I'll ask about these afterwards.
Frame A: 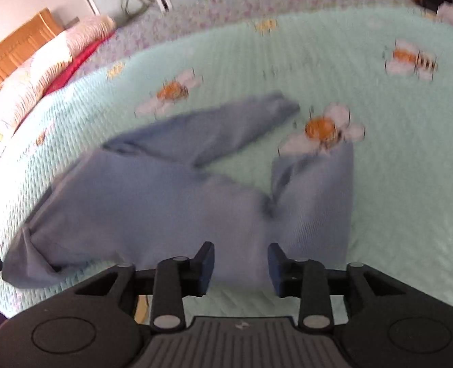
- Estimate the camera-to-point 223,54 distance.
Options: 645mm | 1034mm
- 645mm
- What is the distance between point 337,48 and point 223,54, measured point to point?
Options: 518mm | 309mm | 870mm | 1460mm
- 309mm
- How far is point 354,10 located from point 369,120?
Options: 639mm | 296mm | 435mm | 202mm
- 639mm
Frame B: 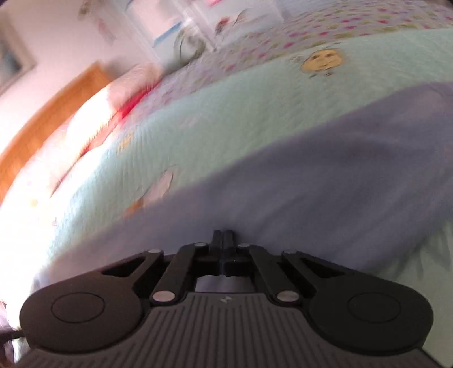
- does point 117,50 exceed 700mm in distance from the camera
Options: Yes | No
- Yes
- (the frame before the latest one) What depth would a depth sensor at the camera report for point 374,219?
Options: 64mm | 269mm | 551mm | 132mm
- 269mm
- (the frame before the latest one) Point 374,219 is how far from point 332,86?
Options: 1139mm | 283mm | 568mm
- 283mm
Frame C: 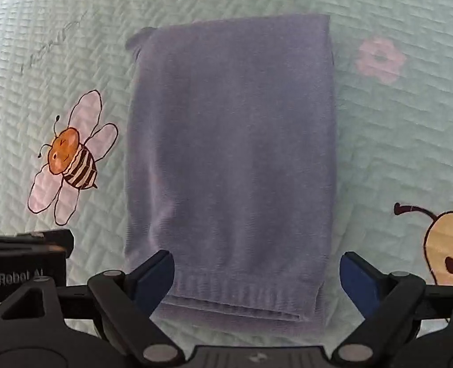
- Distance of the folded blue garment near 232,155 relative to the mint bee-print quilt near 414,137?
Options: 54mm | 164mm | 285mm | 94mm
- 164mm
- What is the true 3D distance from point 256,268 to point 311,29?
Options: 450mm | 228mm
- 228mm
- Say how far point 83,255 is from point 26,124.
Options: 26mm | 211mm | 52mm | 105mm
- 211mm
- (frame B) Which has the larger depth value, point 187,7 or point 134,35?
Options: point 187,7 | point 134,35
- point 134,35
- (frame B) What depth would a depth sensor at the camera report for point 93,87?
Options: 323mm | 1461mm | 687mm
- 1461mm
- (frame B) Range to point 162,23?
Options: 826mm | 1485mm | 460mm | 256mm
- 1485mm
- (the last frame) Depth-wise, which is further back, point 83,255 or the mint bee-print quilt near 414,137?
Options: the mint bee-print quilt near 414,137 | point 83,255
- point 83,255
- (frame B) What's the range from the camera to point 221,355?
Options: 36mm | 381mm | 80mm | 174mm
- 36mm
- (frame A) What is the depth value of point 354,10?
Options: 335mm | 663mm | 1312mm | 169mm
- 663mm
